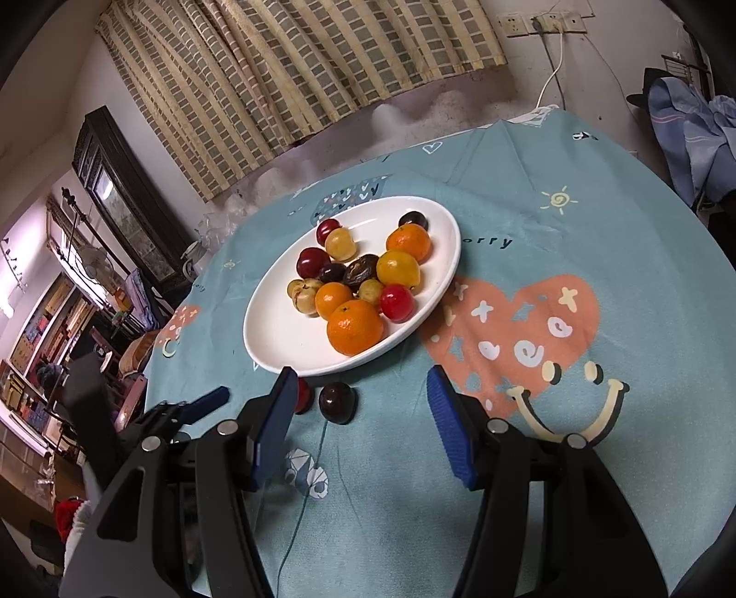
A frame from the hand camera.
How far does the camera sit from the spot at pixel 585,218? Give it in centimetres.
Roughly 20.1 cm.

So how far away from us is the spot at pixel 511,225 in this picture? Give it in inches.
9.8 in, roughly.

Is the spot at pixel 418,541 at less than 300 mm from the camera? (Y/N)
Y

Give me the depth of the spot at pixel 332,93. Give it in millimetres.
The camera is 752 mm from the spot at pixel 332,93.

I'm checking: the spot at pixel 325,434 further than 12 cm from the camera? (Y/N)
Y

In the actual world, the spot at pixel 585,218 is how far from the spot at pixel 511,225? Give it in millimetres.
Straight line: 81 mm.

